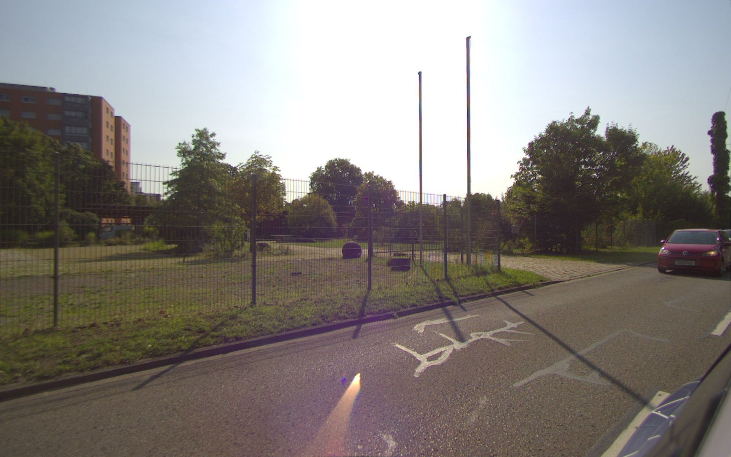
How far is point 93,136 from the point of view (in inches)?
2755

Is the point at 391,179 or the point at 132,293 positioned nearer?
the point at 132,293

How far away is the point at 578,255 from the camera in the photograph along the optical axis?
17.9 meters

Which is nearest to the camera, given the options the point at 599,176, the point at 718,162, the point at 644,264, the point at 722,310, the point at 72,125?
the point at 722,310

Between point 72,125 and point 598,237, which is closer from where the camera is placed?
point 598,237

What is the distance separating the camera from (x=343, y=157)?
7705 centimetres

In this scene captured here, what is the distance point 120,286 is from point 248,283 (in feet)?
9.54

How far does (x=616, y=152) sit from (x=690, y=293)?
19553 millimetres

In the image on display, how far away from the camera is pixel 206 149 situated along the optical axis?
98.5 feet

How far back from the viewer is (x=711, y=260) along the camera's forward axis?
11.7m

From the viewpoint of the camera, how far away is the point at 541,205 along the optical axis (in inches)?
874

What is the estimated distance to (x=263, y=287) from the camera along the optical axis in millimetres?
8548

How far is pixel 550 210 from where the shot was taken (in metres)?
21.9

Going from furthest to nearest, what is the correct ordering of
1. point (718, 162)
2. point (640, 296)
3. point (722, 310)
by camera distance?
point (718, 162) > point (640, 296) > point (722, 310)

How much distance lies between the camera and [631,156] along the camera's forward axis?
74.6 ft

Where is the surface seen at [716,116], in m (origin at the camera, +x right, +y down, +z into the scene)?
(31.67, -9.22, 33.63)

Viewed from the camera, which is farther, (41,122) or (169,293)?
(41,122)

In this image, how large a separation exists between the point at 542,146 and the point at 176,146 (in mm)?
26248

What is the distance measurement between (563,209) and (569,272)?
1016cm

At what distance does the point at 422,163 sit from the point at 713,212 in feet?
105

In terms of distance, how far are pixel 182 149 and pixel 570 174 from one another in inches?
1066

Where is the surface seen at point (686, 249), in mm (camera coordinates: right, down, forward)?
(10548, 786, 12224)

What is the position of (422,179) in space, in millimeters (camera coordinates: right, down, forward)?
(2188, -1523, 13400)
